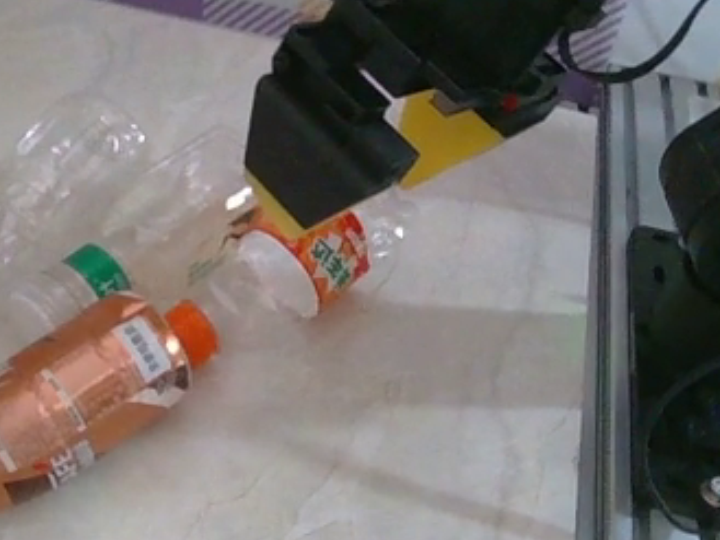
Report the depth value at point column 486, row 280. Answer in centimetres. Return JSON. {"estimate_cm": 50.9}
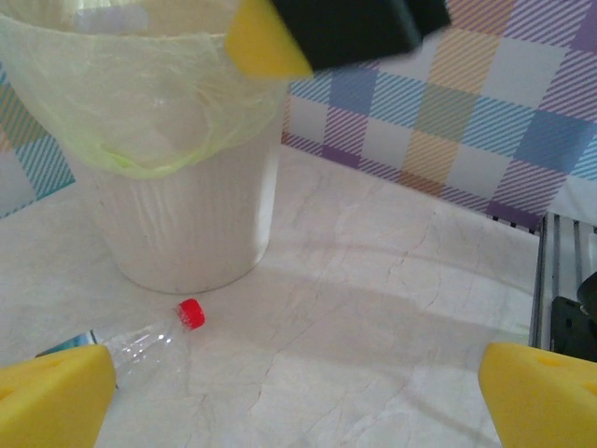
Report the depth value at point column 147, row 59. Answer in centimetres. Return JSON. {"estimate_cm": 24.8}
